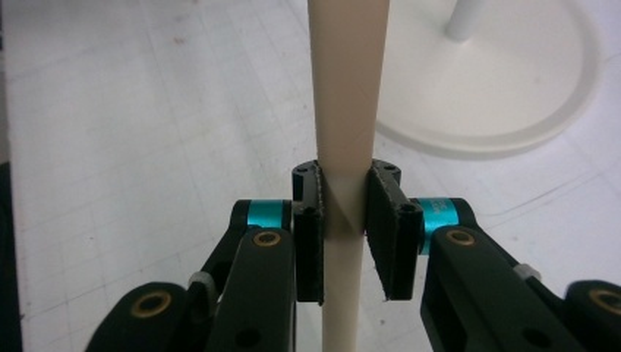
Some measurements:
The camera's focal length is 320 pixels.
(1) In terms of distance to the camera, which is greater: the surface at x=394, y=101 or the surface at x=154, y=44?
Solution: The surface at x=154, y=44.
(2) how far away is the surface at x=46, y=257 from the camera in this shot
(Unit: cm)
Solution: About 20.5 cm.
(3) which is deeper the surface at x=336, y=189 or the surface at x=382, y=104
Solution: The surface at x=382, y=104.
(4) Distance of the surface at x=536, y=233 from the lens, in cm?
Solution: About 19.7 cm.
